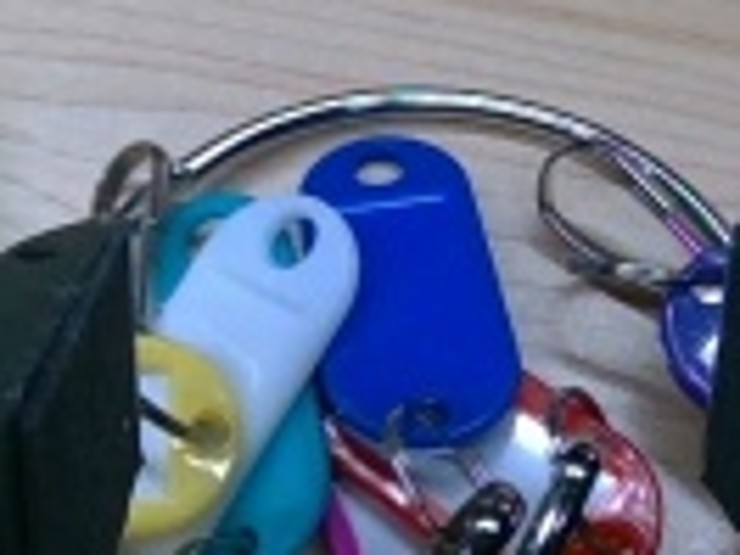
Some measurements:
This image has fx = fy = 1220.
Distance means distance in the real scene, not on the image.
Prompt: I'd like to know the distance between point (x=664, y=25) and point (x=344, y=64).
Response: around 4.4 cm

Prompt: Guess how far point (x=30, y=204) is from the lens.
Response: around 16.0 cm

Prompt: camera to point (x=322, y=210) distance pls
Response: around 14.0 cm

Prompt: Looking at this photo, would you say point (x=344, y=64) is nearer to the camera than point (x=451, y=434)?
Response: no

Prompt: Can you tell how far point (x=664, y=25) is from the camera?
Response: around 16.9 cm

